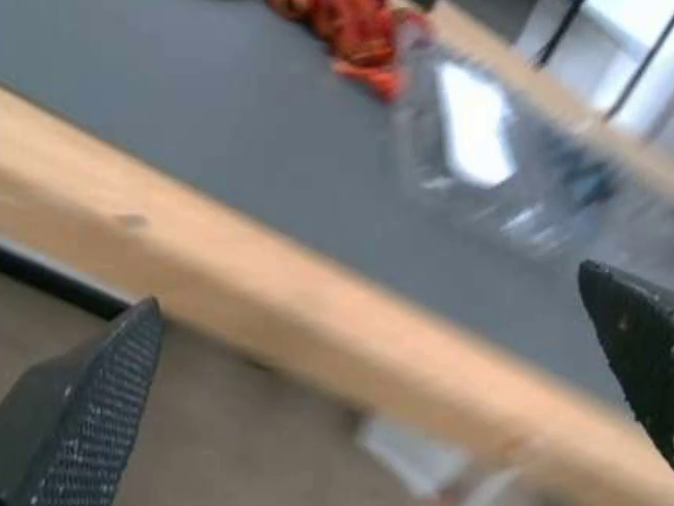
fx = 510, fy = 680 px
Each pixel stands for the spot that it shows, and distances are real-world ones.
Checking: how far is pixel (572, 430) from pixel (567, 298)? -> about 9.4 centimeters
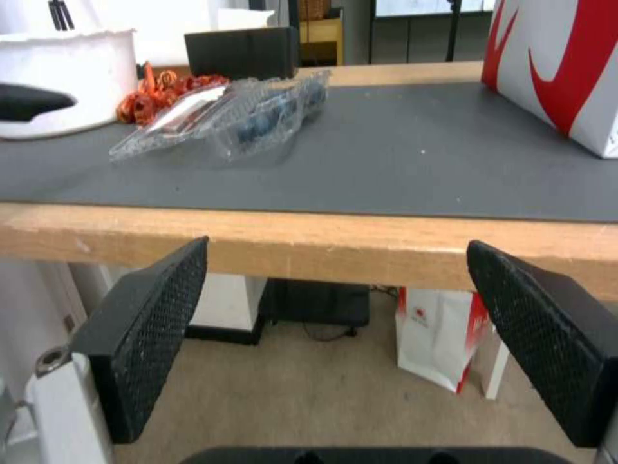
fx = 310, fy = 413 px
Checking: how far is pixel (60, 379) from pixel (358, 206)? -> about 18.9 centimeters
